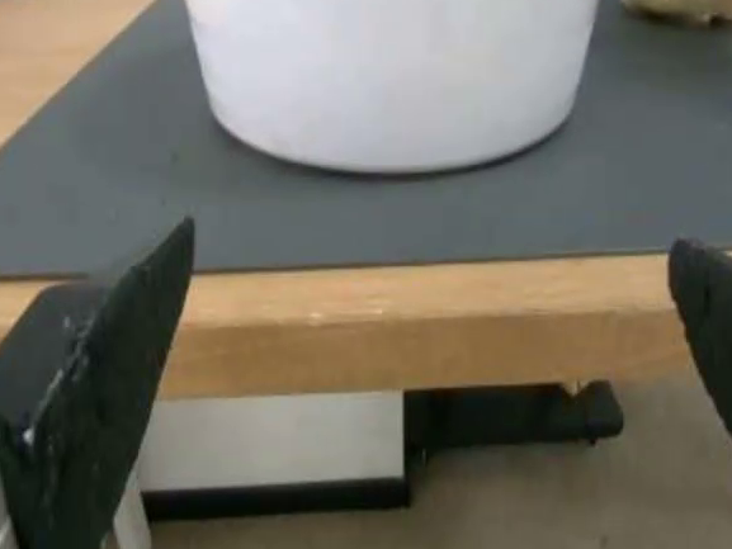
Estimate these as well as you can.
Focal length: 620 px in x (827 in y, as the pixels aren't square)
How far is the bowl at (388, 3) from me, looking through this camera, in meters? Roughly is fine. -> 0.21 m
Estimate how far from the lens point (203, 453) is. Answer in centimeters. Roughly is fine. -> 108 cm
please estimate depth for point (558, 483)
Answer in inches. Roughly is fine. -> 45 in
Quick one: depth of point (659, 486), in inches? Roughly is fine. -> 44 in
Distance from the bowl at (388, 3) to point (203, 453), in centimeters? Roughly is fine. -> 96 cm
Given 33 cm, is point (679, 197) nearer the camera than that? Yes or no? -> Yes
